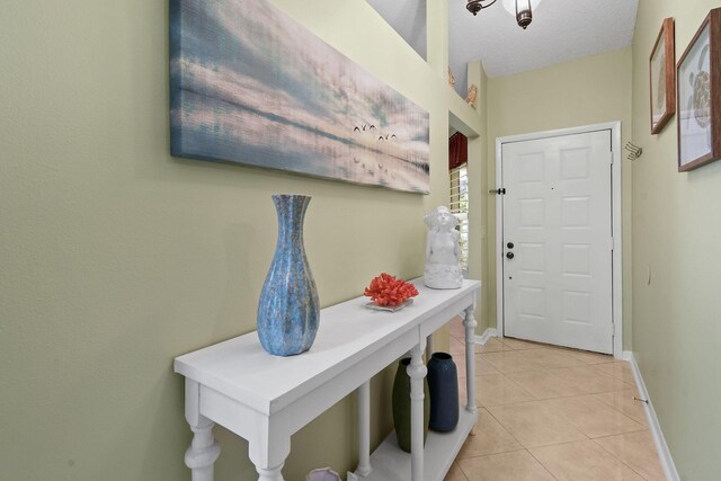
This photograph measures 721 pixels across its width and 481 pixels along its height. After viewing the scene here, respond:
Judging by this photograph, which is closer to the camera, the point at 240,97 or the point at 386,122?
the point at 240,97

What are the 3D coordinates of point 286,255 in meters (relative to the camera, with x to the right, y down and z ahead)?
(-0.17, 0.03, 0.81)

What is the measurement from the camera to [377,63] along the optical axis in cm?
156

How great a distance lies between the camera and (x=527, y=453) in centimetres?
175

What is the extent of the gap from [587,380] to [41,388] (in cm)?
309

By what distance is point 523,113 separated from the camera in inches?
132

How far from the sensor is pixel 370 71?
1.50m

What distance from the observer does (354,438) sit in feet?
4.72

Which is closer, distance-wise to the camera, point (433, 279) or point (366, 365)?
point (366, 365)

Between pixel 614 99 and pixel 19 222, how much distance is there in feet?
12.6

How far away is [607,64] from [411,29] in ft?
5.97

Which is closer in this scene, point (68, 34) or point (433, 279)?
point (68, 34)

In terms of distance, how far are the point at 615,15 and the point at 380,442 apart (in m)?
3.29

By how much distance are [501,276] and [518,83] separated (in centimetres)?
190

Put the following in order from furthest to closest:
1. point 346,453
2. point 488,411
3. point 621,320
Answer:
1. point 621,320
2. point 488,411
3. point 346,453

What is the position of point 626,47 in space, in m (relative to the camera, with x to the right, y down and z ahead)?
(2.25, -1.63, 2.93)

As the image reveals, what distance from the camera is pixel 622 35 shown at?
278 cm

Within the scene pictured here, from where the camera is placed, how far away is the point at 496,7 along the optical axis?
2414mm

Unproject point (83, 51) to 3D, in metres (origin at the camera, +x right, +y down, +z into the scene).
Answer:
(-0.53, -0.36, 0.67)

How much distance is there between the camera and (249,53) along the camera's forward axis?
3.03 feet

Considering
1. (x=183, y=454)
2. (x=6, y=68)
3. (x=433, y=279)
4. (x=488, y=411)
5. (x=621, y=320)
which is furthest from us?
(x=621, y=320)

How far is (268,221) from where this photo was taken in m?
1.03

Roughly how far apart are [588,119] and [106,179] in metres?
3.59
